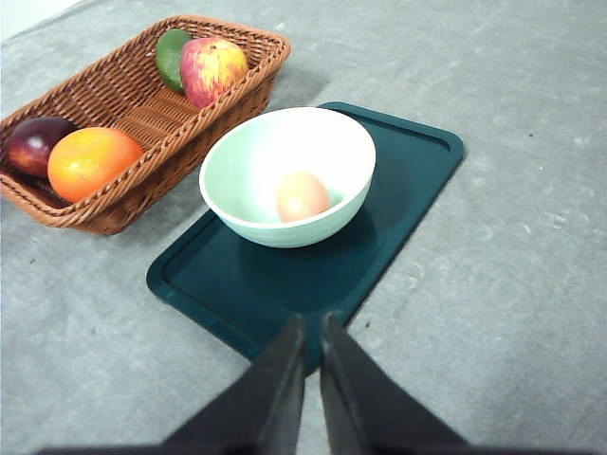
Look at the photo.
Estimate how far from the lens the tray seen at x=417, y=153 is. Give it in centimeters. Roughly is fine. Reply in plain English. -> The depth of the tray seen at x=417, y=153 is 39 centimeters.
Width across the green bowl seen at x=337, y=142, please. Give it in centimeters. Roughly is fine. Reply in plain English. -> Width-wise, the green bowl seen at x=337, y=142 comes in at 13 centimeters.
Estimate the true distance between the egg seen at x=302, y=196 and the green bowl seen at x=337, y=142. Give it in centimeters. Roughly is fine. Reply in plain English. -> distance from the egg seen at x=302, y=196 to the green bowl seen at x=337, y=142 is roughly 6 centimeters
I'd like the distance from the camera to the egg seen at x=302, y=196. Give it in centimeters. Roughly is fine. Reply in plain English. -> The egg seen at x=302, y=196 has a depth from the camera of 34 centimeters.
